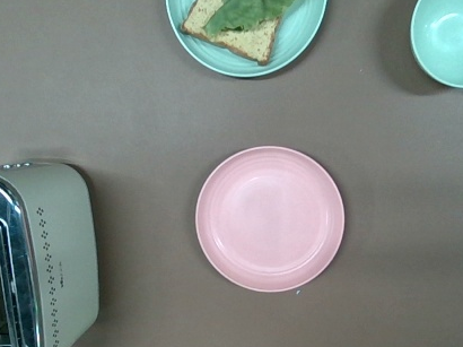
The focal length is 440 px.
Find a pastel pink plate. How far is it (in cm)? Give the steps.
Location: (269, 215)
Endpoints: (197, 219), (343, 219)
Size in the image = 343 - 197 = 146 px
Physical size ≈ 19.8 cm
Depth = focal length × physical size / size in the image = 440 × 19.8 / 146 = 59.7 cm
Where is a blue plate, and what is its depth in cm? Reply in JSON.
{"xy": [304, 17], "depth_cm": 54.2}
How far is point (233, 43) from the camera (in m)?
0.543
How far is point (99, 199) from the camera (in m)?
0.623
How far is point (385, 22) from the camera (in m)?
0.546
